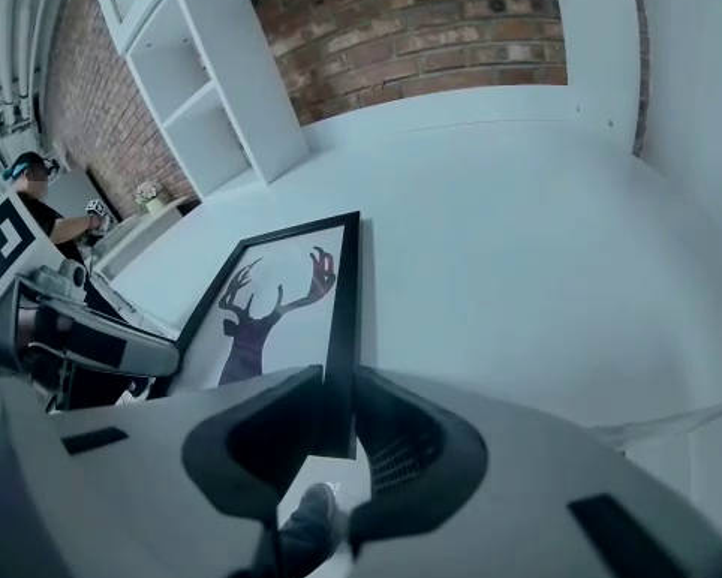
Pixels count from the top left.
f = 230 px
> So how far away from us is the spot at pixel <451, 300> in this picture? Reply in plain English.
The spot at pixel <451, 300> appears at a camera distance of 14.4 centimetres.
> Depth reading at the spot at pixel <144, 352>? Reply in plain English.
Looking through the camera, the spot at pixel <144, 352> is about 11.1 centimetres away.
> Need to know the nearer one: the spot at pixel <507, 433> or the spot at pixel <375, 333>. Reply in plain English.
In this photo, of the spot at pixel <507, 433> and the spot at pixel <375, 333>, the one closer to the camera is the spot at pixel <507, 433>.
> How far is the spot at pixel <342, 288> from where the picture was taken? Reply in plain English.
Relative to the camera, the spot at pixel <342, 288> sits at a depth of 14.8 centimetres.
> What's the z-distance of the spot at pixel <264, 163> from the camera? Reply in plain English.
Measured from the camera, the spot at pixel <264, 163> is 43.3 centimetres away.
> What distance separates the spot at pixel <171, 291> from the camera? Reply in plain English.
Seen from the camera, the spot at pixel <171, 291> lies at a depth of 24.9 centimetres.
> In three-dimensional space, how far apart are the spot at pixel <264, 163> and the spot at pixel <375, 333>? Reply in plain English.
The actual distance between the spot at pixel <264, 163> and the spot at pixel <375, 333> is close to 47.9 centimetres.
